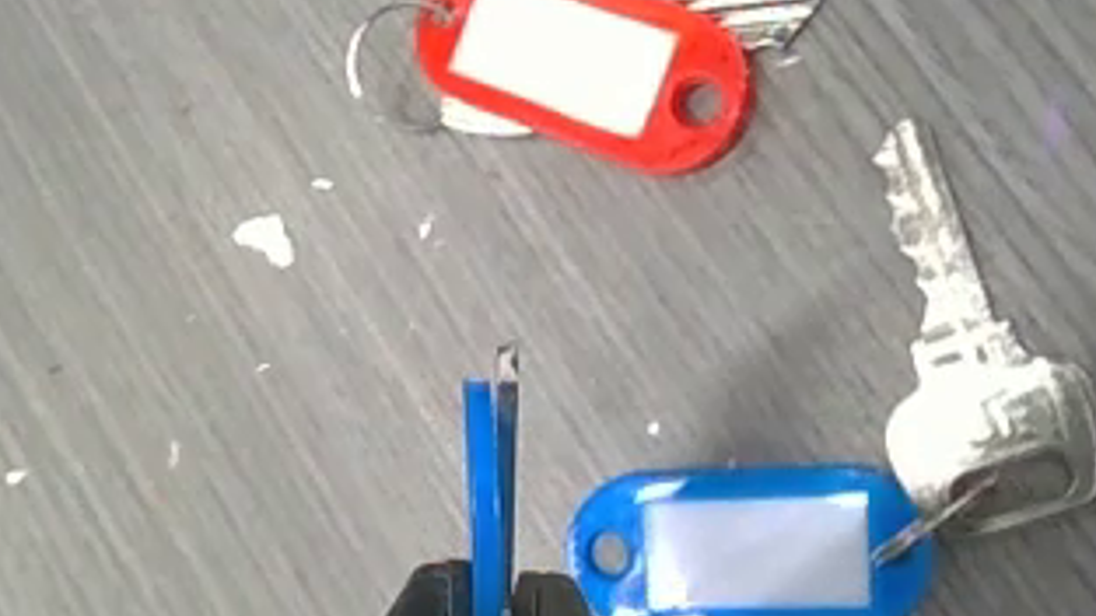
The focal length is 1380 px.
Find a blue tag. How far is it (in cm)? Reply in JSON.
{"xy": [709, 551], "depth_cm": 18.0}
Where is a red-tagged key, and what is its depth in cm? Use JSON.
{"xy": [621, 71], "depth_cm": 18.2}
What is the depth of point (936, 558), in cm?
17.5
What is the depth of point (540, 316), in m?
0.194
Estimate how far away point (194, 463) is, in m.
0.218
